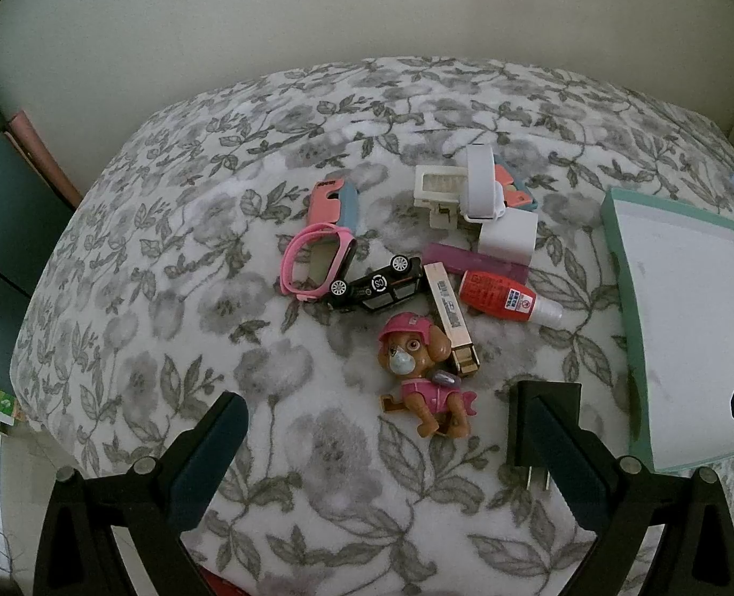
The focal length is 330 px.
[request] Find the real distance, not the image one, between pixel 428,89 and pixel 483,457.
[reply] 17.1 in.
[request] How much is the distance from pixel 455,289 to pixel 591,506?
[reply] 7.5 in.
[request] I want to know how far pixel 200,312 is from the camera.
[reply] 10.9 in.
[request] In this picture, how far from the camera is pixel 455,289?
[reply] 9.4 in.
